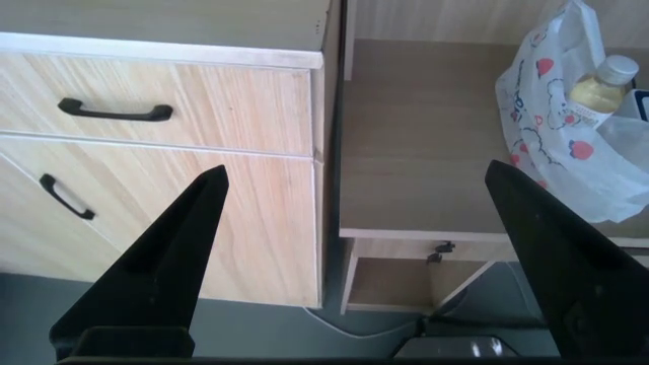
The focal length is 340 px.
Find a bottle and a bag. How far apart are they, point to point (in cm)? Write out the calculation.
Bottle: at (595, 96), depth ~ 45.5 cm
Bag: at (562, 152), depth ~ 46.0 cm
Offset across the image ~ 8.7 cm
Depth offset = 46.0 - 45.5 = 0.5 cm
Total distance = sqrt(offset across the image**2 + depth offset**2) = sqrt(8.7**2 + 0.5**2) = 8.7 cm
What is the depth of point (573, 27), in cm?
52.9
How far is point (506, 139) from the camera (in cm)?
58.0
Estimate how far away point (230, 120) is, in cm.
37.6
